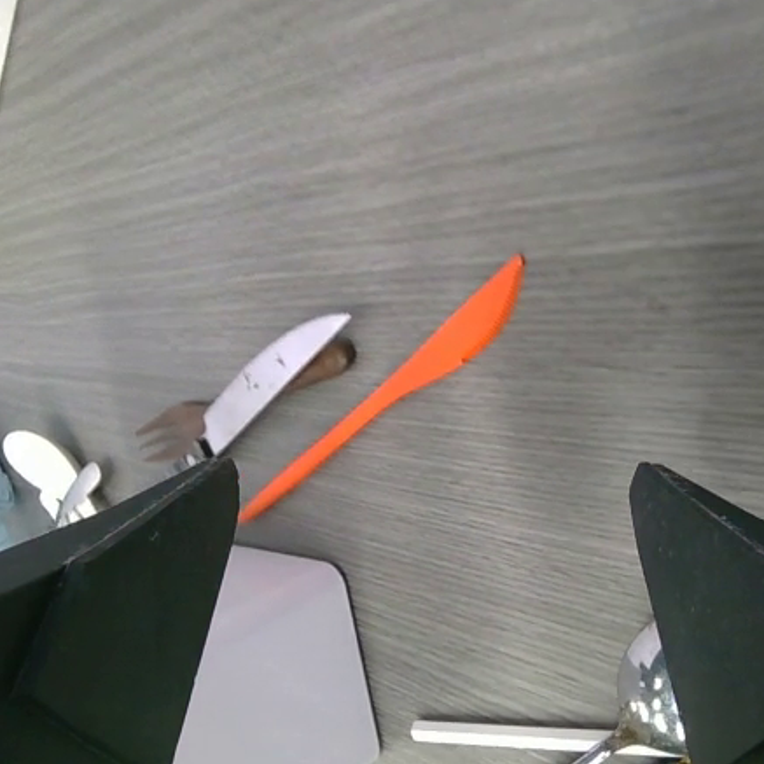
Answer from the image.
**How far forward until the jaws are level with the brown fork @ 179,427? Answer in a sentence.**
Moving straight along its axis, the tool tip reaches the level of the brown fork @ 179,427 after 11.5 cm.

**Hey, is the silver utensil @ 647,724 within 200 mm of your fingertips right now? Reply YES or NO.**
YES

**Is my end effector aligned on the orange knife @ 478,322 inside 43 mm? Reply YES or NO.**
YES

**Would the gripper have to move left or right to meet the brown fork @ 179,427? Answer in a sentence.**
Relative to the gripper, the brown fork @ 179,427 is on the left.

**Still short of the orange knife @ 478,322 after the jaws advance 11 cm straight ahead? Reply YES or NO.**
NO

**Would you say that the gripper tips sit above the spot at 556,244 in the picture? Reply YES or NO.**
NO.

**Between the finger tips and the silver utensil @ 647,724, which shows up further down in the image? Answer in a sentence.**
The silver utensil @ 647,724 is further down in the image.

